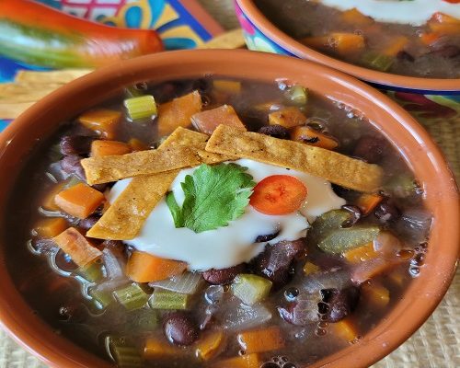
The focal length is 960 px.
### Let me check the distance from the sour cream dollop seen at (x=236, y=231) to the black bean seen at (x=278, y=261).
roughly 1.5cm

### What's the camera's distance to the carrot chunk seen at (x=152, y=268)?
roughly 26.5cm

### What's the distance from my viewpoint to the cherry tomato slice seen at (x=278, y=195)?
roughly 27.2cm

